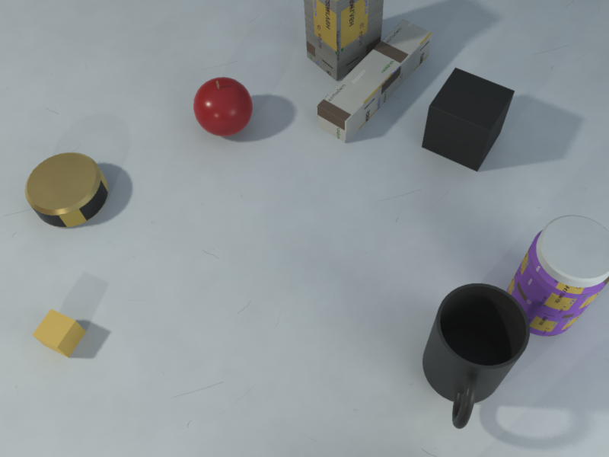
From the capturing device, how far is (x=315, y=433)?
1.925 ft

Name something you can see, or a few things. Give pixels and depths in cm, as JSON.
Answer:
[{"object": "can", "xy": [66, 190], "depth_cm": 69.8}, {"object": "mug", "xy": [478, 339], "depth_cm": 62.1}, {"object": "box", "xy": [466, 118], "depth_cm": 67.3}, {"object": "jar", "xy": [562, 273], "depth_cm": 52.2}]

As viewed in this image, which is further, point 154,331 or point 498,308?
point 154,331

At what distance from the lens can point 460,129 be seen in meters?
0.687

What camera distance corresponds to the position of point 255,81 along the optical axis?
0.814 meters

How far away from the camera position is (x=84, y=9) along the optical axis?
0.900m

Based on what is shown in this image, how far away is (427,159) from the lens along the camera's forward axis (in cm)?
73.9

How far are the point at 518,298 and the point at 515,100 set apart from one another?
0.292m

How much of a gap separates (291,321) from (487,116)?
30.0 cm

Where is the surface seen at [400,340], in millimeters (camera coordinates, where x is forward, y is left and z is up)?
(629, -96, -111)

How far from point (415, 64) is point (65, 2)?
0.511m

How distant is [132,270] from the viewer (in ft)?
2.240

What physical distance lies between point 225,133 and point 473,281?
1.075 feet

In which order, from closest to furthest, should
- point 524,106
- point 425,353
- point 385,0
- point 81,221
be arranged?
point 425,353
point 81,221
point 524,106
point 385,0

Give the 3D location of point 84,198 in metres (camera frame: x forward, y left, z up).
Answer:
(0.692, 0.241, 0.033)

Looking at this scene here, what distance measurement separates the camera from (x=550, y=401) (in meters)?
0.591

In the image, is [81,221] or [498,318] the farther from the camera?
[81,221]

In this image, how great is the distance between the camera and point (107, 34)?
872 mm
